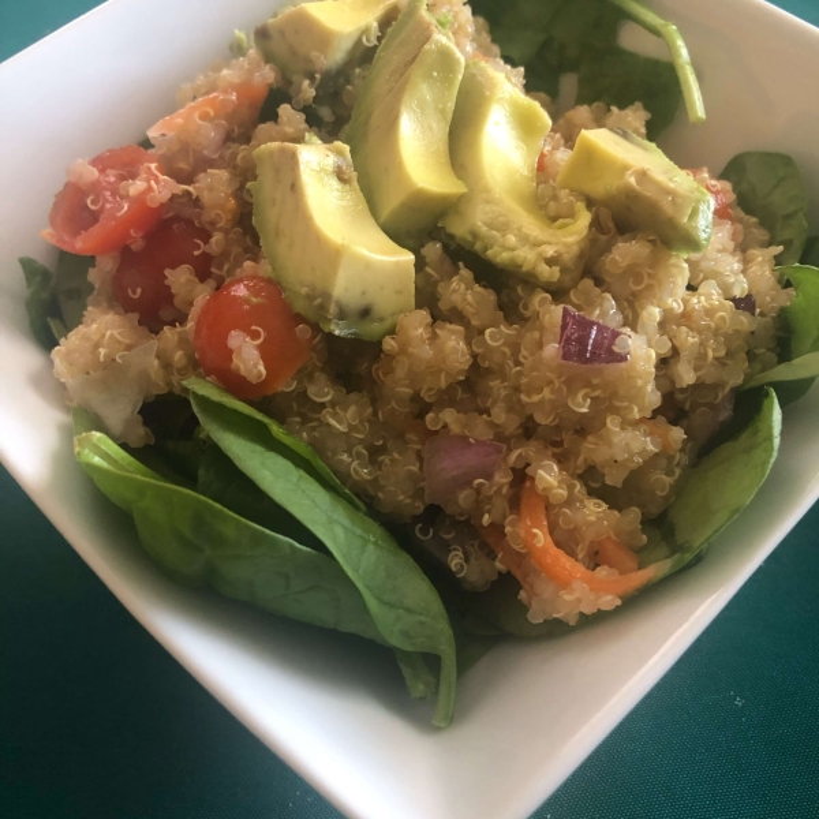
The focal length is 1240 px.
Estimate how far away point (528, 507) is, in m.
0.23
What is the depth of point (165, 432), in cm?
25.1
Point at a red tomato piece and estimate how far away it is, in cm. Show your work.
Position in the image: (109, 204)
Endpoints: (58, 246), (157, 164)
Size in the image = sqrt((157 - 58)^2 + (246 - 164)^2) = 129 px
Real size ≈ 2.7 cm
Distance from the camera = focal length * real size / size in the image = 1240 * 2.7 / 129 = 26.0 cm
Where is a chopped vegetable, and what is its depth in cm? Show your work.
Position in the image: (563, 560)
Endpoints: (520, 519), (631, 593)
Size in the image = sqrt((631 - 520)^2 + (593 - 519)^2) = 133 px
Real size ≈ 2.4 cm
Distance from the camera = focal length * real size / size in the image = 1240 * 2.4 / 133 = 22.4 cm
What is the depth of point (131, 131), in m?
0.30
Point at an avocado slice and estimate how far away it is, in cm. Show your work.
Position in the image: (508, 183)
Endpoints: (467, 63), (546, 287)
Size in the image = sqrt((546 - 467)^2 + (287 - 63)^2) = 238 px
Real size ≈ 4.5 cm
Distance from the camera = focal length * real size / size in the image = 1240 * 4.5 / 238 = 23.4 cm
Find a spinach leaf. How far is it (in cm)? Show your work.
Position in the image: (340, 534)
Endpoints: (198, 381), (455, 684)
Size in the image = sqrt((455 - 198)^2 + (684 - 381)^2) = 397 px
Real size ≈ 7.1 cm
Distance from the camera = focal length * real size / size in the image = 1240 * 7.1 / 397 = 22.2 cm
